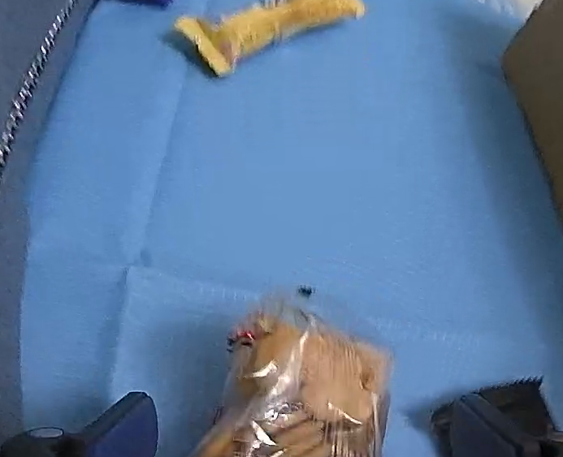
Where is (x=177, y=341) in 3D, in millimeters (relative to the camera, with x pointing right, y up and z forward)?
(-36, -38, 202)

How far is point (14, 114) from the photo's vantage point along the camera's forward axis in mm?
195

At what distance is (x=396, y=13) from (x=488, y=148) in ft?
0.44

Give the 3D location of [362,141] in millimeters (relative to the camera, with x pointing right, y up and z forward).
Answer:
(41, 44, 301)

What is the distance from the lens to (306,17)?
33.0 cm

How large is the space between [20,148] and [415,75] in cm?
24.2

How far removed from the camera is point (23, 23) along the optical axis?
0.19 metres

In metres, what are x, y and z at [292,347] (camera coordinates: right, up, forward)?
(0.002, -0.027, 0.138)

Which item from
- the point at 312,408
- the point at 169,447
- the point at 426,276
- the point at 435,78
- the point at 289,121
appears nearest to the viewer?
the point at 312,408

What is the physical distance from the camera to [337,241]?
25.3 centimetres

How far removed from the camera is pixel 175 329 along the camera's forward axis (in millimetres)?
204

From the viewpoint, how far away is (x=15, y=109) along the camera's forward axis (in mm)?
197

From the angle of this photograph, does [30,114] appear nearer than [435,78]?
Yes

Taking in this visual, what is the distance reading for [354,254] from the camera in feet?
0.82

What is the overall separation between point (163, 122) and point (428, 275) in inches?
5.41

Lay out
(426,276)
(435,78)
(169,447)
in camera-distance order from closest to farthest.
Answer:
(169,447) → (426,276) → (435,78)

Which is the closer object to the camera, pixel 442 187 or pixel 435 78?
pixel 442 187

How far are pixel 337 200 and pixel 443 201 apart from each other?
5.9cm

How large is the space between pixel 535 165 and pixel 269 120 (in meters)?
0.17

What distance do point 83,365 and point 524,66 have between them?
0.34m

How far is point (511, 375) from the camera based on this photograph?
0.23 metres

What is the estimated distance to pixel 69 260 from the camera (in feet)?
0.69

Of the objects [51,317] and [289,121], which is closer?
[51,317]
